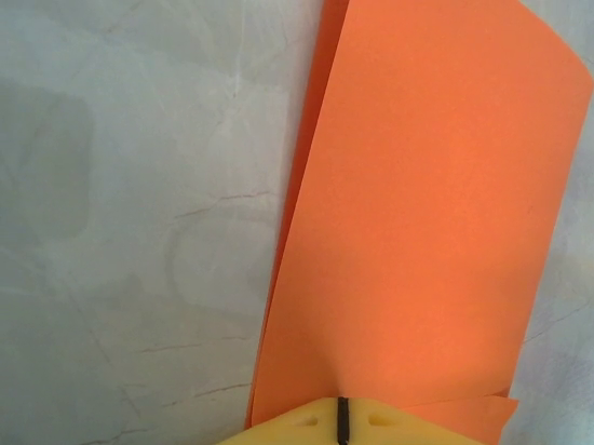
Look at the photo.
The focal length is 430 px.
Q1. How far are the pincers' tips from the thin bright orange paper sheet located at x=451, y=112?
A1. 77 mm

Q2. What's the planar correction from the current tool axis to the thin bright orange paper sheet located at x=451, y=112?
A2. right 27 mm; up 60 mm

